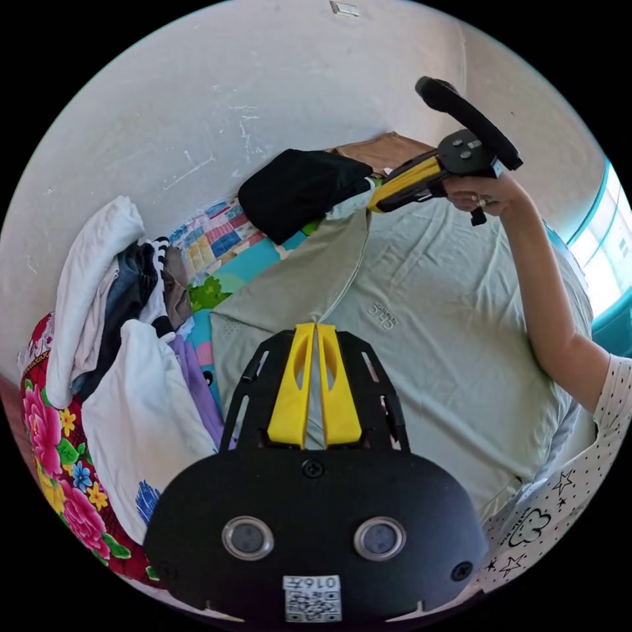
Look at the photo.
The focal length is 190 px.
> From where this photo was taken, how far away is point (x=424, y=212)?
51.7 centimetres
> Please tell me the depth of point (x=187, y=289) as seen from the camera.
55.7 centimetres
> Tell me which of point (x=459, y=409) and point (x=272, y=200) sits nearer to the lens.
point (x=459, y=409)
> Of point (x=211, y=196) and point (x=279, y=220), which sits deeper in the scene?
point (x=211, y=196)
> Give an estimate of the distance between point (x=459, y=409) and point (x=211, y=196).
124.6 centimetres
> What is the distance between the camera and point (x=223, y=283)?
54.4 centimetres
